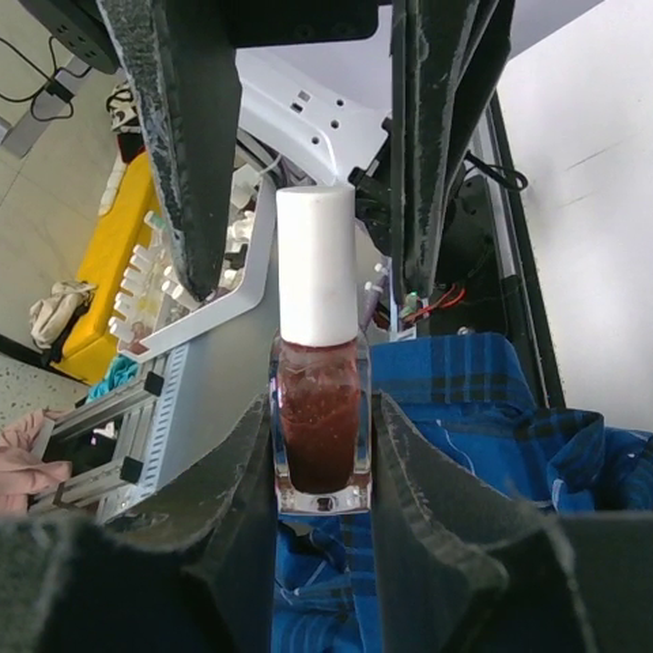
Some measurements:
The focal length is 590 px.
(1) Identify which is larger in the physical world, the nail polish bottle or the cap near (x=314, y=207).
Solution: the nail polish bottle
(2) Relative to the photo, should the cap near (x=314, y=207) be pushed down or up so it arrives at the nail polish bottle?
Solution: down
